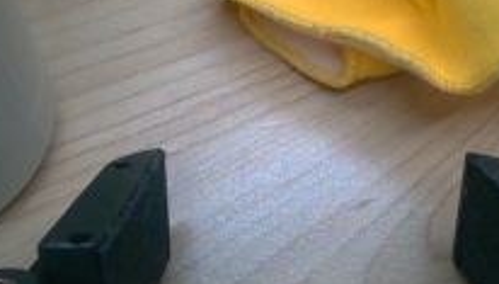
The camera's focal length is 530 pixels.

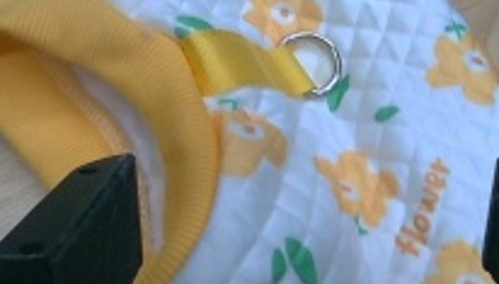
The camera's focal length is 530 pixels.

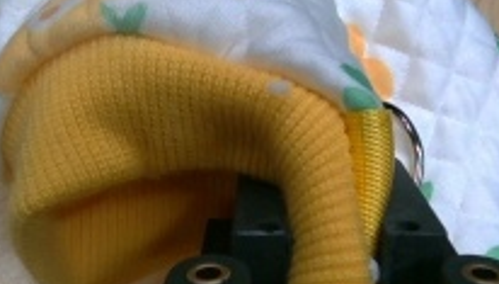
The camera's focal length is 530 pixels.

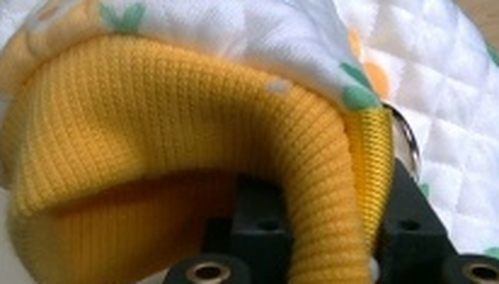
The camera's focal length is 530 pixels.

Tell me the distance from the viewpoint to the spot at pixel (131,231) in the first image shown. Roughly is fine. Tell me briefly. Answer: That's 0.07 meters.
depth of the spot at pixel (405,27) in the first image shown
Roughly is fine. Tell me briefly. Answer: Approximately 0.12 meters.
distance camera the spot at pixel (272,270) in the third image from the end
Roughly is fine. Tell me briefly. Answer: Roughly 0.12 meters from the viewpoint.
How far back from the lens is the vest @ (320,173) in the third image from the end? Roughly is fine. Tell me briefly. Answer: 0.16 meters.
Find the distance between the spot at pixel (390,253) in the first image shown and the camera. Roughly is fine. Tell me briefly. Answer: That's 0.11 meters.
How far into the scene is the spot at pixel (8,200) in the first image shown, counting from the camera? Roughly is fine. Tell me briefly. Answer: About 0.11 meters from the camera.
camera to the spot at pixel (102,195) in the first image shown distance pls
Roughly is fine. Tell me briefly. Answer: Approximately 0.08 meters.
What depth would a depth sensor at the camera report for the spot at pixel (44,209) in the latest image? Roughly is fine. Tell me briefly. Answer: I'd estimate 0.08 meters.
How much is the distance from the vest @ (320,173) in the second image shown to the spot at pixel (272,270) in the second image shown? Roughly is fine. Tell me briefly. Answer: Somewhere around 0.04 meters.
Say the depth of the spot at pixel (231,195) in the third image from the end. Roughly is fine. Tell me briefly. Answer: Roughly 0.12 meters from the viewpoint.
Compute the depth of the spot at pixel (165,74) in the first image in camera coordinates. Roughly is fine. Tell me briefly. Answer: 0.13 meters or so.
